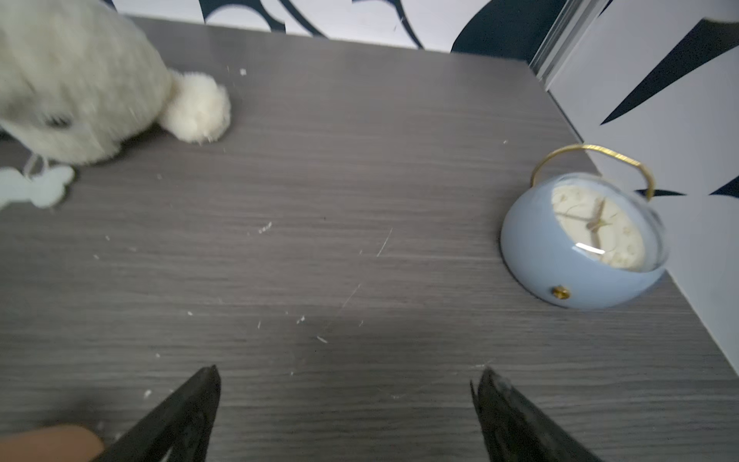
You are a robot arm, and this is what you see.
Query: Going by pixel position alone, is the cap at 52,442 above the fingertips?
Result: No.
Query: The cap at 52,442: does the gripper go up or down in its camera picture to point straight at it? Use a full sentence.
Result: From the wrist cam's viewpoint, getting the tool on the cap at 52,442 means going down.
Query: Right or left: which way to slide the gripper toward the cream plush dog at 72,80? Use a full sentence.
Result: In the photo, the cream plush dog at 72,80 is found to the left of the gripper.
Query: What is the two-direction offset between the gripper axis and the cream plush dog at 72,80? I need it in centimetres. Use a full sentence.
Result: To center the cream plush dog at 72,80 on the tool axis, the gripper moves 16.5 cm left and 9.5 cm up.
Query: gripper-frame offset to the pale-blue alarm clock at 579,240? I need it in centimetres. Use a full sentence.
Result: The hand-frame displacement from the fingertips to the pale-blue alarm clock at 579,240 is 13.9 cm right, 1.2 cm up and 8.2 cm forward.
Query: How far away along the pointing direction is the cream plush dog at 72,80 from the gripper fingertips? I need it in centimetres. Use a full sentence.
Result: For the fingertips to be even with the cream plush dog at 72,80, the arm must advance 10.6 cm.
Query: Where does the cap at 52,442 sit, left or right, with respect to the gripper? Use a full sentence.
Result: From the hand's current position, the cap at 52,442 is to the left.
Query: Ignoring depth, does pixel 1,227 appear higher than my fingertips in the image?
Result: Yes.
